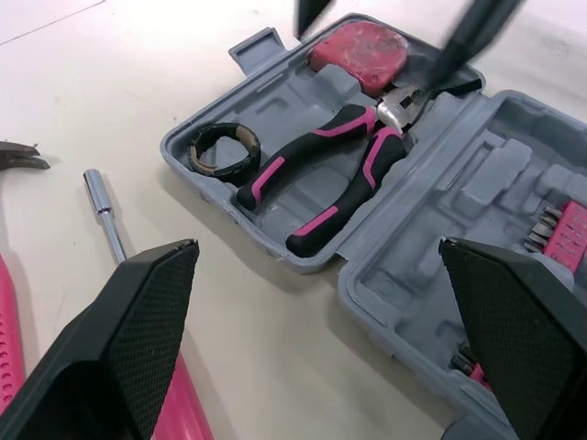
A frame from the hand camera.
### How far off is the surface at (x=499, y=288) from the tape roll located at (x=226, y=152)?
180 millimeters

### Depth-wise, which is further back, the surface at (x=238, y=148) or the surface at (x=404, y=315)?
the surface at (x=238, y=148)

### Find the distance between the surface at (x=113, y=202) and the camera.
225 millimeters

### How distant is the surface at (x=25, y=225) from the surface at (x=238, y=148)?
136 millimeters

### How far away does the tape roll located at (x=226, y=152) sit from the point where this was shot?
223 millimeters

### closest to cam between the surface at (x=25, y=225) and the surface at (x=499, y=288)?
the surface at (x=499, y=288)

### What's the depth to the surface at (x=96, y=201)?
214 millimeters

